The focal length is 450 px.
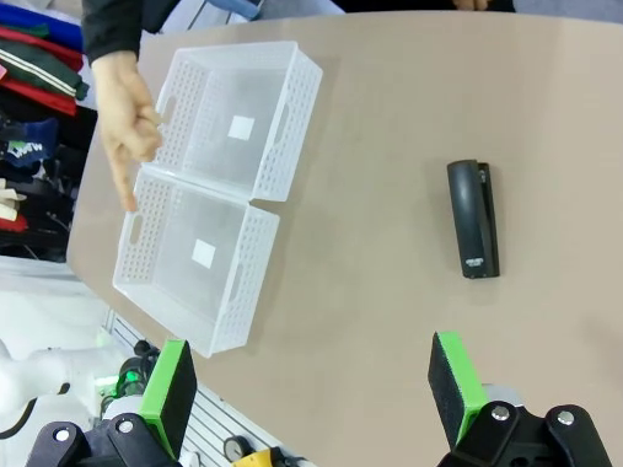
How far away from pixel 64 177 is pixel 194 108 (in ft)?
9.662

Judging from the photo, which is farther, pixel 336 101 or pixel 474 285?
pixel 336 101

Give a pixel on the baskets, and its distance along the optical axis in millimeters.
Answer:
(234, 286), 563 millimeters

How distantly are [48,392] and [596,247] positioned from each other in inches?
43.13

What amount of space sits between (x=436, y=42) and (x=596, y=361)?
0.399m

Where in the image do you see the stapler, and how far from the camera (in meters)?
(473, 218), 0.404 meters

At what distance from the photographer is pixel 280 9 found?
2.035m

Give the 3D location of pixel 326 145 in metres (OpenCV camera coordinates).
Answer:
(0.020, -0.115, 0.579)

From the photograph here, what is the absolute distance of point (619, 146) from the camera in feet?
1.179

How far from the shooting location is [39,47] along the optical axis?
156.8 cm

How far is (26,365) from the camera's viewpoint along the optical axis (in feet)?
2.807

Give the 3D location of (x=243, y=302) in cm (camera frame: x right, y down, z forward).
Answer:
(-9.1, 9.4, 59.6)

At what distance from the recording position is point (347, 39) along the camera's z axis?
1.892 feet

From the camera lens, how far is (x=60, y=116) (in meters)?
1.778

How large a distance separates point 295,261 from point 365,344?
148 millimetres

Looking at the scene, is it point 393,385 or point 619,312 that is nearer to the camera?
point 619,312

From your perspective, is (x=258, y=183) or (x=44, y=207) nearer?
(x=258, y=183)

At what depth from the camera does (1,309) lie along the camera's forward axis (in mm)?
1688

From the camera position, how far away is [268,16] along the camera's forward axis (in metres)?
2.077
